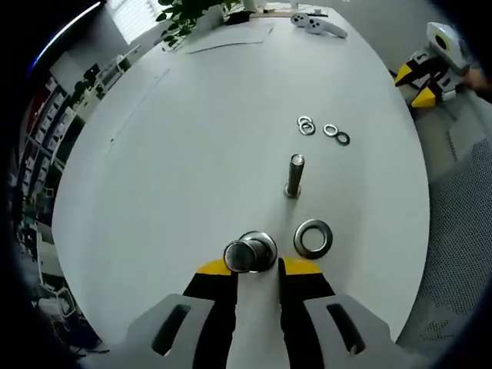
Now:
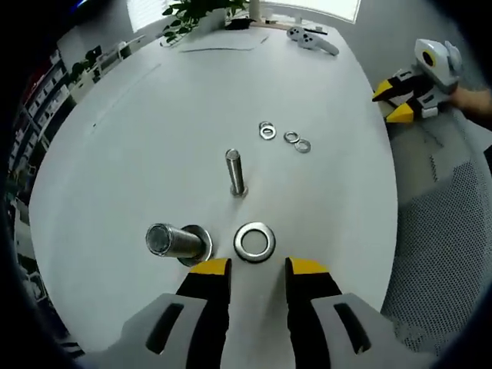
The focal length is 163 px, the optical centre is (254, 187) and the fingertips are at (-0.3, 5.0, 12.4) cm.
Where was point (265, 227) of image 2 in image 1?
[322, 224]
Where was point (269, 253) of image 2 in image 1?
[326, 248]
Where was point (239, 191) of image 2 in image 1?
[295, 193]
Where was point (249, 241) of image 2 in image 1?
[308, 238]
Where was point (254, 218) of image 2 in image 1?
[311, 216]
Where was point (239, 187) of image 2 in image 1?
[295, 188]
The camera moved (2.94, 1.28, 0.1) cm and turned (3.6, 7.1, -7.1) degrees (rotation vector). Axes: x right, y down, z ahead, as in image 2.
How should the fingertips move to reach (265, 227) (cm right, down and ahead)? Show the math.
Match in image 1: (322, 224)
Lens distortion: too large to triangulate
Depth by eye: about 14.0 cm
Right of the camera: about 0.9 cm
Down from the camera: about 3.6 cm
From the fingertips = (right, down, depth) - fingertips = (0.9, 3.6, 14.0) - (-0.3, 5.0, 12.4) = (1.2, -1.4, 1.6) cm
Would closing now pinch that exact spot? no
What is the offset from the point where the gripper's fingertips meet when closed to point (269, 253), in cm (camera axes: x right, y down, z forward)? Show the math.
Match in image 1: (326, 248)
Lens distortion: too large to triangulate
Depth by eye: about 13.1 cm
Right of the camera: about 1.3 cm
Down from the camera: about 5.6 cm
From the fingertips = (right, down, depth) - fingertips = (1.3, 5.6, 13.1) - (-0.3, 5.0, 12.4) = (1.6, 0.6, 0.7) cm
Would closing now pinch that exact spot? maybe
